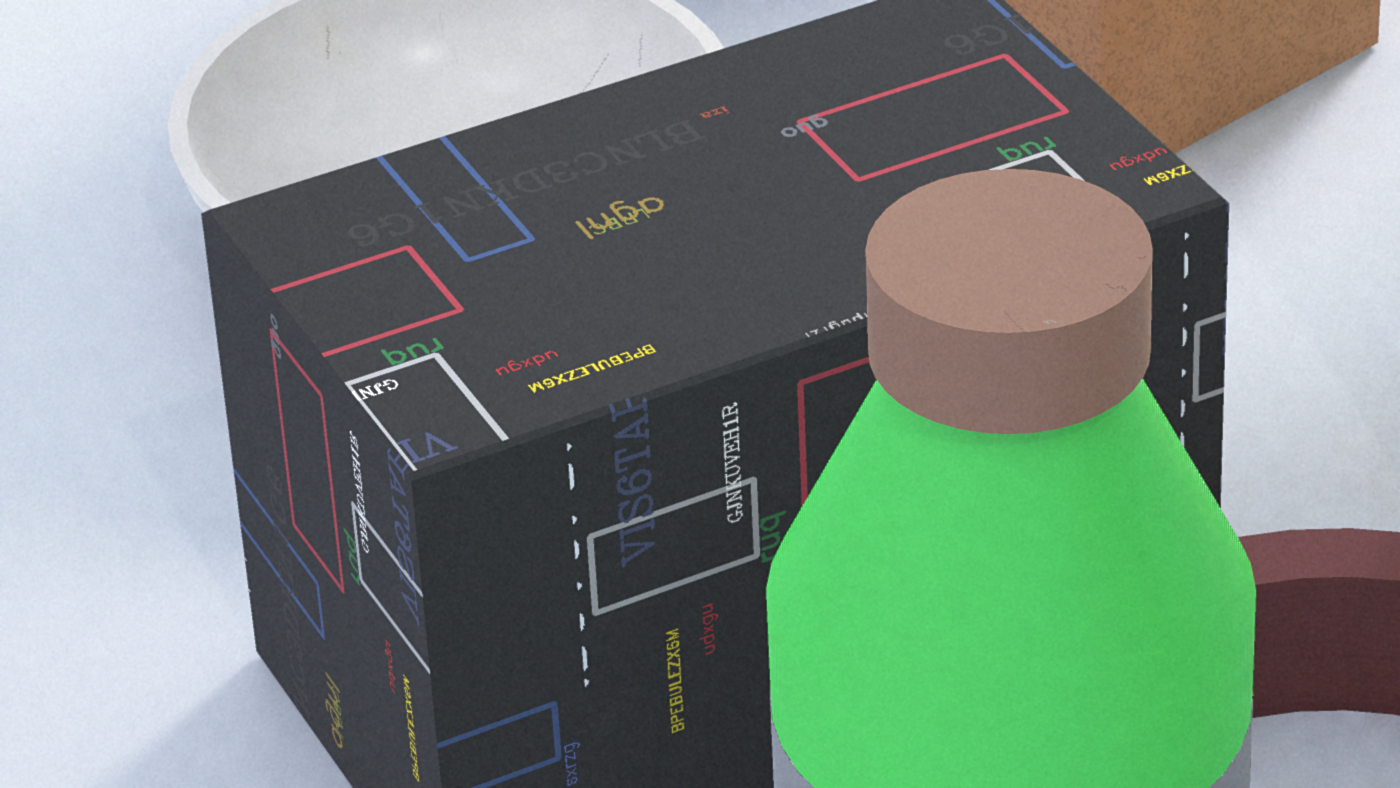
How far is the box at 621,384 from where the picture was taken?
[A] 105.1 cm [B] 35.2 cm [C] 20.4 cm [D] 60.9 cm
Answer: [D]
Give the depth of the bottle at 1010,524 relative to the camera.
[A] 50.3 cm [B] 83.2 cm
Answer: [A]
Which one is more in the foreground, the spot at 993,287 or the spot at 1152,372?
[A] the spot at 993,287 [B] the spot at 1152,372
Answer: [A]
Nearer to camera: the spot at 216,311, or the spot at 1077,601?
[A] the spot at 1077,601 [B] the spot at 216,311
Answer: [A]
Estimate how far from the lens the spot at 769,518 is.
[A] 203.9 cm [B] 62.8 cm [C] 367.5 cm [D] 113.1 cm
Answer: [B]
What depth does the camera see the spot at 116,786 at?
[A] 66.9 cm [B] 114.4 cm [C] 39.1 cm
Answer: [A]
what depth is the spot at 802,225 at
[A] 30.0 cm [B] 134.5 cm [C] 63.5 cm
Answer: [C]
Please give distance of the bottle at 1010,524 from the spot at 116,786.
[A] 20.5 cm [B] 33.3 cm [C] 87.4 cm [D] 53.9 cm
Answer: [A]
